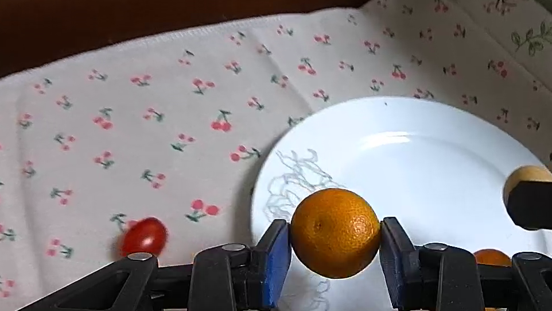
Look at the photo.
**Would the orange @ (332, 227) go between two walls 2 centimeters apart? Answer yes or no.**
No

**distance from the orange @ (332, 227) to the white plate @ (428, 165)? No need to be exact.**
15 centimeters

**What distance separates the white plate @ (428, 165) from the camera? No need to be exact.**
27 centimeters

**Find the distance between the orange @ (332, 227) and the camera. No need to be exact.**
14 centimeters

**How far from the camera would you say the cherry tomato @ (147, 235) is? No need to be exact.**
19 centimeters

